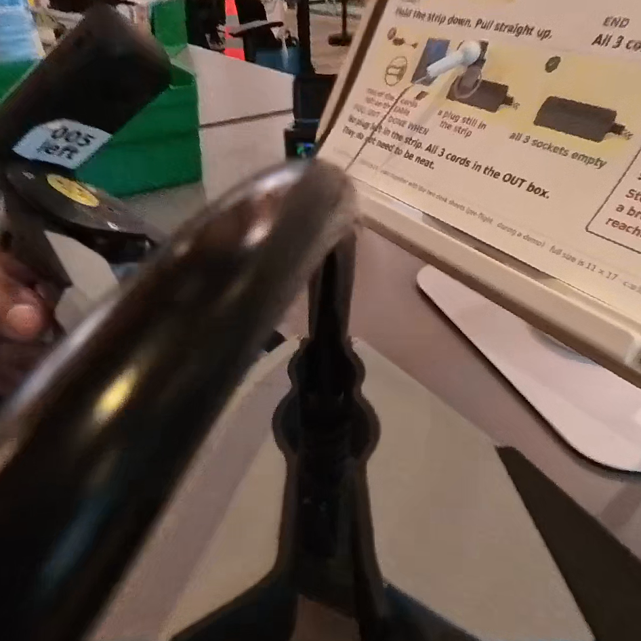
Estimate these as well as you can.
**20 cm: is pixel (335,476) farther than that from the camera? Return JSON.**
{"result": false}

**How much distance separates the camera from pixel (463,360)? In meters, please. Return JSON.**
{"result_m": 0.33}

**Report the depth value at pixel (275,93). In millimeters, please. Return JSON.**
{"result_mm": 971}

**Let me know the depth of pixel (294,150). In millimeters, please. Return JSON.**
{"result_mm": 602}

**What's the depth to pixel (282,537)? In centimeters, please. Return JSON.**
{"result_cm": 7}

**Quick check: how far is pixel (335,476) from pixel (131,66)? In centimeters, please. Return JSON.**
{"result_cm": 22}

